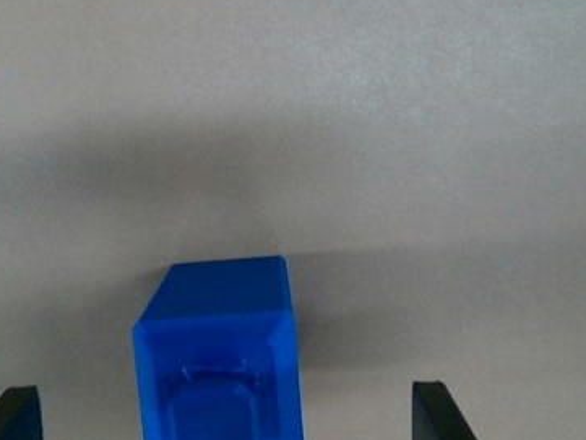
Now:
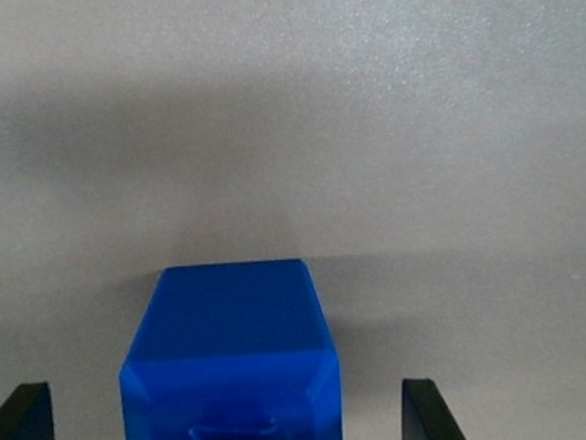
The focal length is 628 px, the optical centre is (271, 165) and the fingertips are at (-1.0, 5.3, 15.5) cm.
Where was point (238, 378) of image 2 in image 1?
[218, 330]
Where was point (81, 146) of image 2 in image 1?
[104, 167]
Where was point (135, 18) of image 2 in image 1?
[146, 66]
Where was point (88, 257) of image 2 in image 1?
[110, 256]
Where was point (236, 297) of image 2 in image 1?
[224, 282]
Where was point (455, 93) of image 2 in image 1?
[402, 119]
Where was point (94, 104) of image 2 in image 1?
[114, 134]
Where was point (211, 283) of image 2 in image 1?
[207, 273]
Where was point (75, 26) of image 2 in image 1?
[99, 73]
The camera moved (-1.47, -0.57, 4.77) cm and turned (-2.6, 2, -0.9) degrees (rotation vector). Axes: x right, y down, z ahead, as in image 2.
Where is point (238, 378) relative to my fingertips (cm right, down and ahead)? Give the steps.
Match in image 1: (218, 330)
Lens distortion: small
Corrected for the turn = (218, 330) rotated by (2.6, -2, 0.9) degrees = (194, 299)
Disparity in y = 299 - 378 = -79 px
Pixels from centre = 299 - 165 = 134 px
Depth = (focal length * move down - pixels from centre * move ahead) / disparity = (628 * (-0.57) - 134 * 4.77) / (-79) = (-357.96 - 639.18) / (-79) = -997.14 / (-79) = 12.6 cm
Right of the camera = (x - centre x) * depth / focal length = (238 - 271) * 12.6 / 628 = -0.7 cm
Down from the camera = (y - centre y) * depth / focal length = (378 - 165) * 12.6 / 628 = 4.3 cm
Offset = (right, down, depth) - fingertips = (-0.7, 4.3, 12.6) - (-1.0, 5.3, 15.5) = (0.3, -1.0, -2.9) cm
Between the fingers? maybe
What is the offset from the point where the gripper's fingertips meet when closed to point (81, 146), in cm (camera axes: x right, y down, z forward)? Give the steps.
Match in image 1: (104, 167)
Lens distortion: small, but there's too little parallax to triangulate reliably
Estimated depth: about 19.3 cm
Right of the camera = (x - centre x) * depth / focal length = (81 - 271) * 19.3 / 628 = -5.8 cm
Down from the camera = (y - centre y) * depth / focal length = (146 - 165) * 19.3 / 628 = -0.6 cm
Offset = (right, down, depth) - fingertips = (-5.8, -0.6, 19.3) - (-1.0, 5.3, 15.5) = (-4.8, -5.9, 3.8) cm
Between the fingers? no
